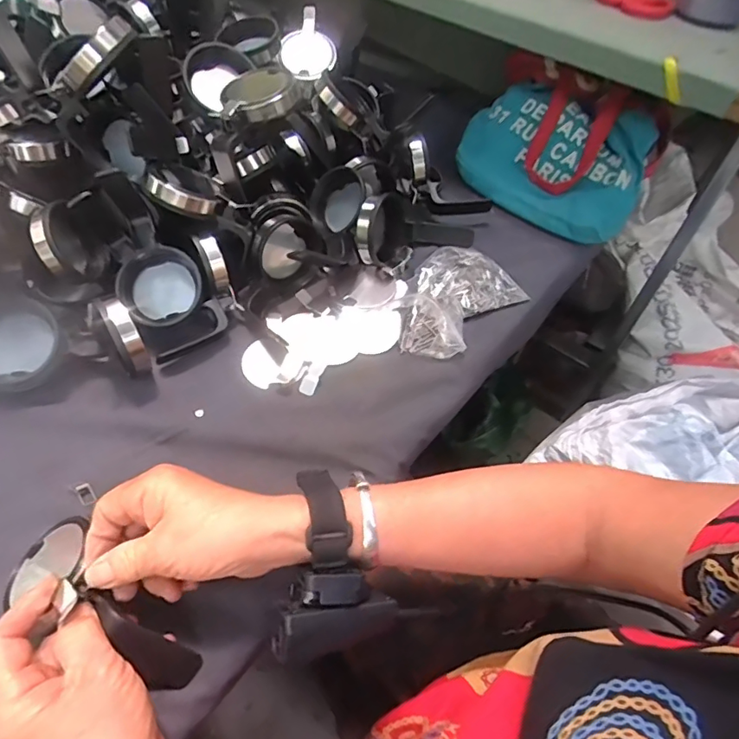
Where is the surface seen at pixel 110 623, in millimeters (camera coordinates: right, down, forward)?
(-146, 143, 292)

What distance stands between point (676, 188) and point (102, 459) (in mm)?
997

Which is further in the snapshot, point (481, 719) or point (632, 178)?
point (632, 178)

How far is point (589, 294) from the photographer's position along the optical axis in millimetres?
1134

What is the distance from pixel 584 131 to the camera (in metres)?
0.582

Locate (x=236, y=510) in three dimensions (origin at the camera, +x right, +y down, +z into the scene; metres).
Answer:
(-0.077, 0.082, 0.302)

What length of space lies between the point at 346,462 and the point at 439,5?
1.667 ft

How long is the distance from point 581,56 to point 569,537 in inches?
17.57

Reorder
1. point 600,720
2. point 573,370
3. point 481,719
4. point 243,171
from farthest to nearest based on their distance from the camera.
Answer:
point 573,370 → point 243,171 → point 481,719 → point 600,720

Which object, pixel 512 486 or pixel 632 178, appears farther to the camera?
pixel 632 178

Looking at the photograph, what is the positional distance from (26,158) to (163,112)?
0.125 metres

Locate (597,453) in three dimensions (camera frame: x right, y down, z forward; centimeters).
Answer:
(20.9, 7.6, 47.6)

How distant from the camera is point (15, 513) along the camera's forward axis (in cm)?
37.8

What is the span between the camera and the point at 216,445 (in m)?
0.415

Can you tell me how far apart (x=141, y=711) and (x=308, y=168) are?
50.4 centimetres

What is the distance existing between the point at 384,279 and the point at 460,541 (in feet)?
0.933

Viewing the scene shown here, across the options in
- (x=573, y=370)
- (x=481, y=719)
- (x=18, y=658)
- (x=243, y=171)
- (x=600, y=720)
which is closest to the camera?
(x=600, y=720)

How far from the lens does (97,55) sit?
0.403m

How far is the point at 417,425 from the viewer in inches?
17.47

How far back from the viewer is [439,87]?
784 millimetres

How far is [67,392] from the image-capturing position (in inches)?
17.27

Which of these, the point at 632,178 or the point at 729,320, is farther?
the point at 729,320

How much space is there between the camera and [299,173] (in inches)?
22.63
